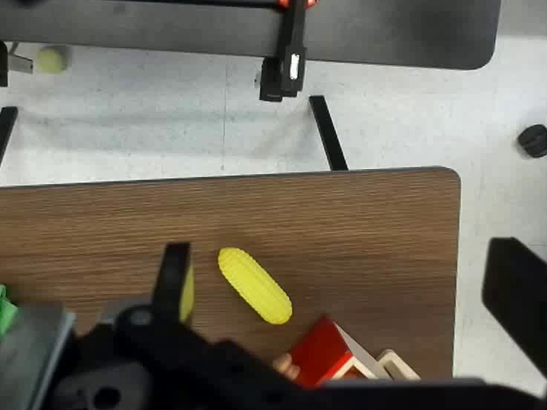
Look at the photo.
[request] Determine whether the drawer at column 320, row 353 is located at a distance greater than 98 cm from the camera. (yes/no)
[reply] no
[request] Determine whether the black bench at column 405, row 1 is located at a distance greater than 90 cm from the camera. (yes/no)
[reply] no
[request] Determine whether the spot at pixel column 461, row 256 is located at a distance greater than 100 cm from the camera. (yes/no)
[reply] yes
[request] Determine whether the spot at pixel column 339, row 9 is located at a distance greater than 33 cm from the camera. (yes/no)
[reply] yes
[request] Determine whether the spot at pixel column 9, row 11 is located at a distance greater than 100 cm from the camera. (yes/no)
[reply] no
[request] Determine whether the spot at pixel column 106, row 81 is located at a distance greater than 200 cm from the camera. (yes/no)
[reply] no
